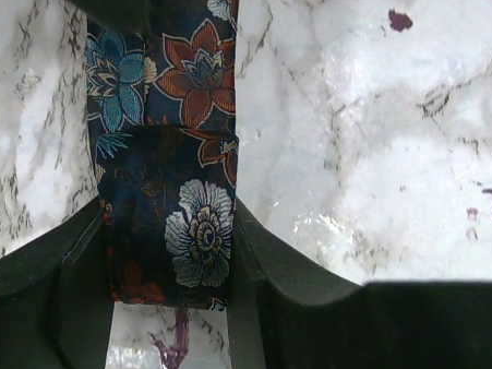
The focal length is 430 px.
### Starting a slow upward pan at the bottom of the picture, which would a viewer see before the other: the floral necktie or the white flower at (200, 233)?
the white flower

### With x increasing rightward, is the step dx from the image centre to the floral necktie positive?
no

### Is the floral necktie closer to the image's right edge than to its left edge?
no

